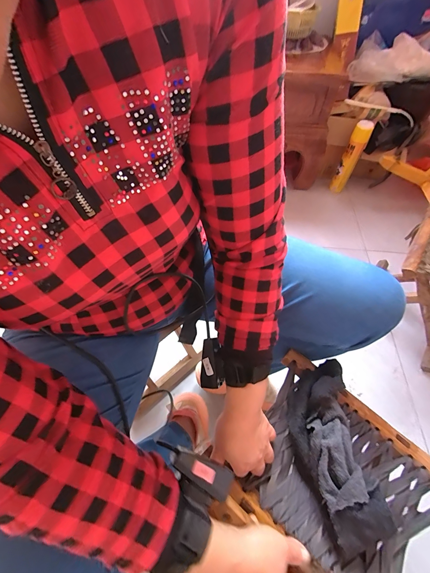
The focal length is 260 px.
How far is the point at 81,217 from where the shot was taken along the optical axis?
182 mm

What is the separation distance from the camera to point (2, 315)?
19.5 cm

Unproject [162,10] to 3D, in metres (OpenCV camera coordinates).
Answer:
(-0.027, -0.143, 0.135)

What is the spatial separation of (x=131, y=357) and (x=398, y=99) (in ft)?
5.059

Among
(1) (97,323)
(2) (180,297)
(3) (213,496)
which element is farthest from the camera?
(2) (180,297)

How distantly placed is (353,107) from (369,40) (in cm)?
30.3

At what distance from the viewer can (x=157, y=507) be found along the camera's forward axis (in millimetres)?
231

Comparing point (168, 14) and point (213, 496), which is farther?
point (213, 496)

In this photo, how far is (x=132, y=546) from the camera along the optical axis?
8.47 inches

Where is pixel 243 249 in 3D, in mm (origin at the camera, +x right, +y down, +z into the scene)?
(30, -41, 284)

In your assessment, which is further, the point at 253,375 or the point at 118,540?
the point at 253,375

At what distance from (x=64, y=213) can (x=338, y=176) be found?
1324 mm

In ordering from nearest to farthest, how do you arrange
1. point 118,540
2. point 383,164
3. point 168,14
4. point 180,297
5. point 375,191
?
1. point 168,14
2. point 118,540
3. point 180,297
4. point 383,164
5. point 375,191

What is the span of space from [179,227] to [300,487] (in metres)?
0.408

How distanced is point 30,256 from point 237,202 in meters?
0.166

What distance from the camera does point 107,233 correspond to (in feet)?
0.657

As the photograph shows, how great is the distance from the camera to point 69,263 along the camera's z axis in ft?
0.639

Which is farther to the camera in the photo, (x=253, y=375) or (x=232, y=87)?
(x=253, y=375)

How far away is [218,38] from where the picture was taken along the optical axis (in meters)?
0.160

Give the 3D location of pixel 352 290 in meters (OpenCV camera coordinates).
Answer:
(0.198, 0.006, 0.378)

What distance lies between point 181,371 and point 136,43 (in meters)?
0.717

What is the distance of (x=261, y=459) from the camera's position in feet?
1.197

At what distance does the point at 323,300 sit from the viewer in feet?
1.266
